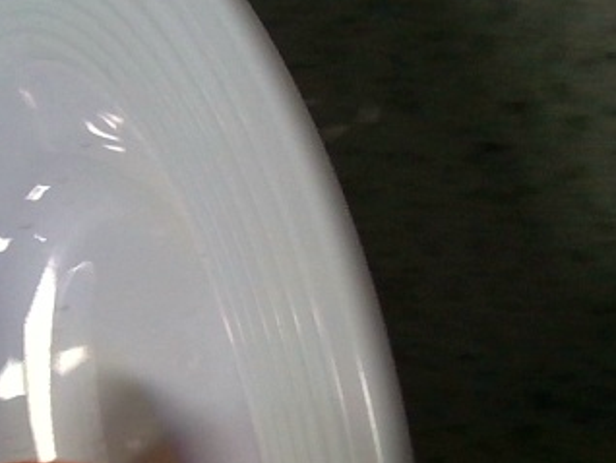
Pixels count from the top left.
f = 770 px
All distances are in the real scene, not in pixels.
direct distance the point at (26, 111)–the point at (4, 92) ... 0.3 in
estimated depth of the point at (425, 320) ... 4.4 in
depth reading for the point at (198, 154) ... 3.5 in
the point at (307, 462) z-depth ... 3.0 in
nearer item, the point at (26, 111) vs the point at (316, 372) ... the point at (316, 372)
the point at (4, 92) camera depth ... 6.2 in
